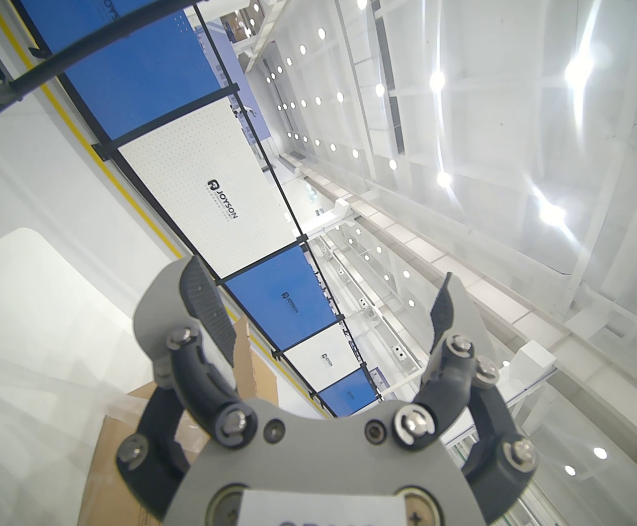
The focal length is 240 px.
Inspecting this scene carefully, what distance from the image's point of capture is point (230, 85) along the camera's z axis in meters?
1.854

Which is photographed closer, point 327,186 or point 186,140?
point 186,140

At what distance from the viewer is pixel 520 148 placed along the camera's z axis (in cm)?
425.1

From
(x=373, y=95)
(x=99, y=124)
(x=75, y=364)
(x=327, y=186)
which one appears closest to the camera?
(x=75, y=364)

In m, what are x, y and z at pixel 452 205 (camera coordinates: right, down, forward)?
(3.448, -1.483, 6.050)

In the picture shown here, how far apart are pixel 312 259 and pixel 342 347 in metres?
1.800

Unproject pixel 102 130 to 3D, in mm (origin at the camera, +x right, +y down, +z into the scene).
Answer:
(-1631, -994, 1740)

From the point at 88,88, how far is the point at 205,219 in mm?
1216

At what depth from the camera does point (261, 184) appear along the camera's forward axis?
230.9 centimetres

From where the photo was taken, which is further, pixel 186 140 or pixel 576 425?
pixel 576 425

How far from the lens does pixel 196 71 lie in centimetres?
174.2

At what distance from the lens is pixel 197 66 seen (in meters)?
1.728

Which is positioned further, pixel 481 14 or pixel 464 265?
pixel 464 265

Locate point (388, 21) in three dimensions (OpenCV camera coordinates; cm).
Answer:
(149.2, -526.8, 484.1)

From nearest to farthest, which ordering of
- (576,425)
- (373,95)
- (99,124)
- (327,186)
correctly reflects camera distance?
(99,124) < (576,425) < (373,95) < (327,186)

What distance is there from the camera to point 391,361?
7034 millimetres

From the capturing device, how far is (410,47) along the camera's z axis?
4837 mm

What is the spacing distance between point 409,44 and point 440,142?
7.160 ft

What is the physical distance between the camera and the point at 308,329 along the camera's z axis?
349.5 centimetres

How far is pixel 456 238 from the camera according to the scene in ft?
20.882

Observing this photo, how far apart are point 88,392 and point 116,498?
17.4 centimetres

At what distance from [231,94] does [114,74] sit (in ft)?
2.618

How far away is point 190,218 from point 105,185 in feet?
2.186
